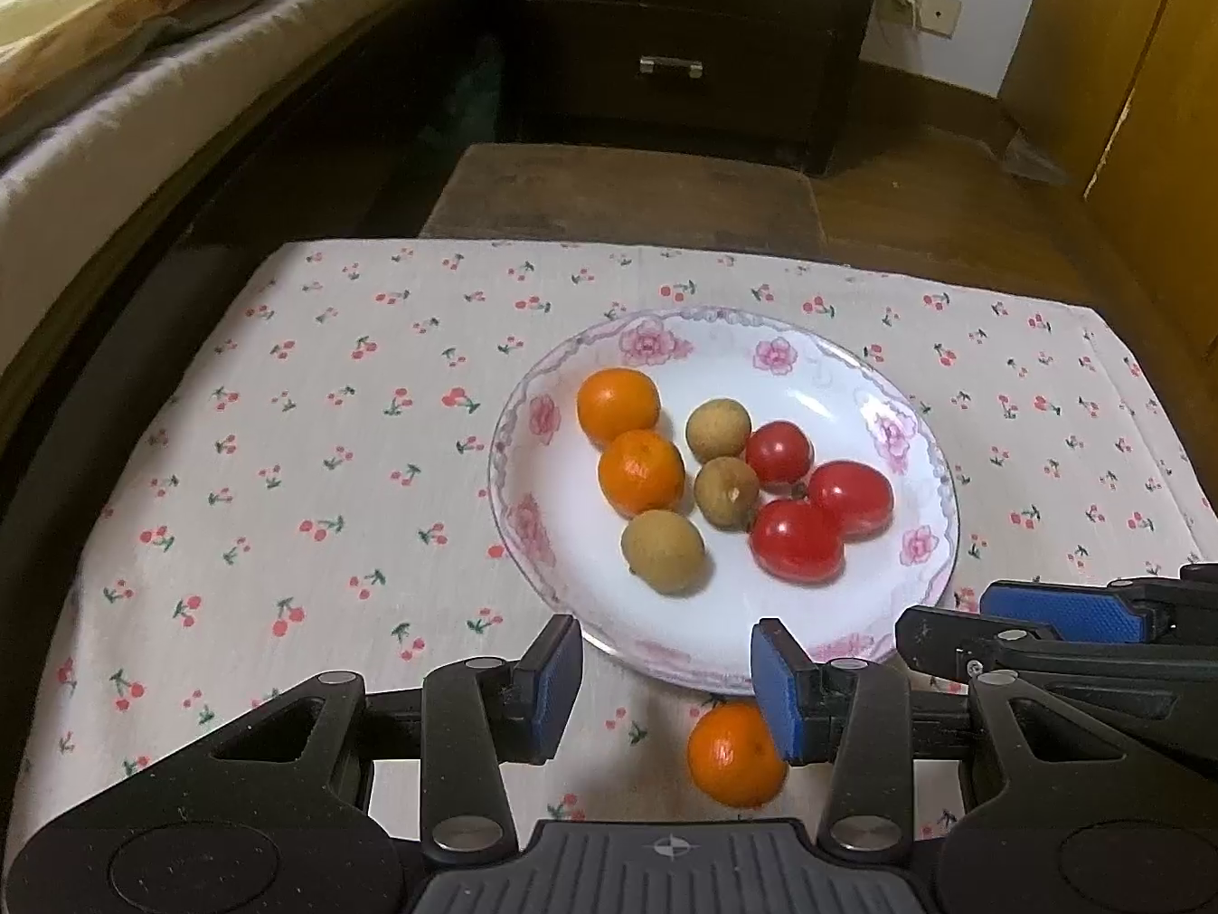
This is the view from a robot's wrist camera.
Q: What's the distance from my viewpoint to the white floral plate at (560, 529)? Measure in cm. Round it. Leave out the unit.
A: 25
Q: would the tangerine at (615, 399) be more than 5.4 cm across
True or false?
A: false
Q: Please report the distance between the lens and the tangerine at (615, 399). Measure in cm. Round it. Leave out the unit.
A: 27
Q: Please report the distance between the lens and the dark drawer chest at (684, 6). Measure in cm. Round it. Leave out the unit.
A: 79
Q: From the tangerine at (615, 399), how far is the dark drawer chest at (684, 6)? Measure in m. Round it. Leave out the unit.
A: 0.83
